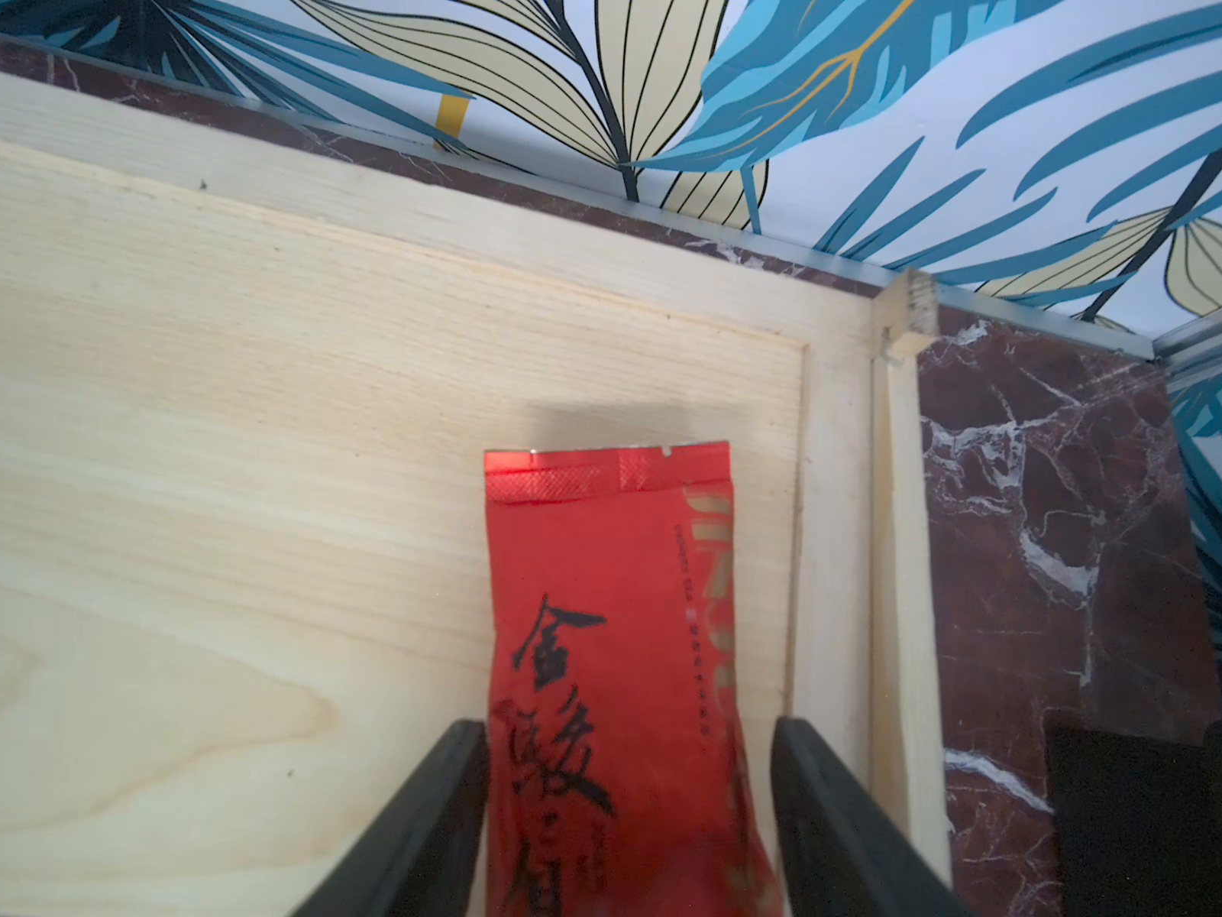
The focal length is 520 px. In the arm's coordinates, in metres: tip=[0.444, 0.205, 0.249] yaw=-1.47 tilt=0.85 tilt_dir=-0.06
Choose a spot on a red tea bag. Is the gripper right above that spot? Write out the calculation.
Red tea bag: pixel (622, 829)
Going straight down, the gripper lands at: (630, 745)
Offset right in the image ≈ -0.001 m
Offset up in the image ≈ -0.012 m
Image right, in the arm's axes = (cos(yaw), sin(yaw)) = (cos(-1.47), sin(-1.47)) = (0.101, -0.995)
Image up, in the arm's axes = (-sin(yaw), cos(yaw)) = (0.995, 0.101)
Move = offset right × image right + offset up × image up = -0.001 × (0.101, -0.995) + (-0.012) × (0.995, 0.101) = (-0.012, 0.000) m
Goal = tip + move = (0.444, 0.205) + (-0.012, 0.000) = (0.432, 0.205) m
Length of the move = √((-0.012)² + 0.000²) = 0.012 m
Lined up (within 0.02 m)? 0.012 < 0.02, so yes
